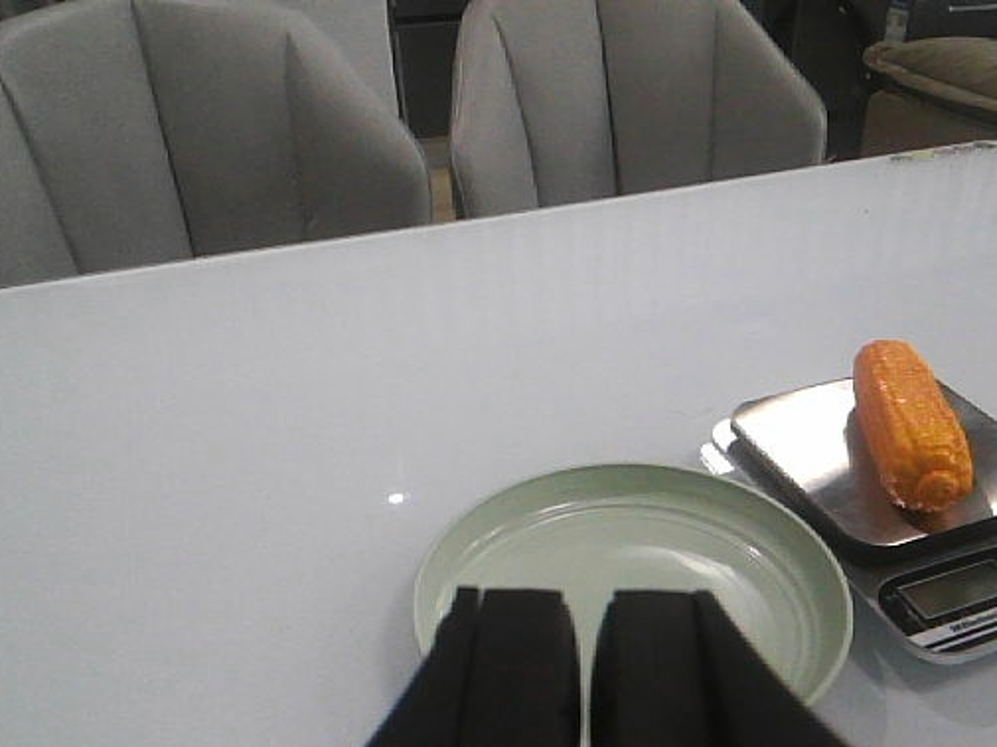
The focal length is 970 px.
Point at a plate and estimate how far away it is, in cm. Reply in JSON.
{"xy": [579, 532], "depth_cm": 50.6}
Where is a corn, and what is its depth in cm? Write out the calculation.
Location: (917, 443)
Opposite edges: (867, 441), (950, 409)
Span in pixels = √((950 - 867)² + (441 - 409)²) = 89 px
Physical span ≈ 4.2 cm
Depth = focal length × physical span / span in pixels = 970 × 4.2 / 89 = 45.8 cm
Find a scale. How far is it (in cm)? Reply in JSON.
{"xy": [978, 578], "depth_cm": 45.3}
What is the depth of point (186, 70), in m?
1.054
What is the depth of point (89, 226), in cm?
102.5
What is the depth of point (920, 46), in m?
1.874
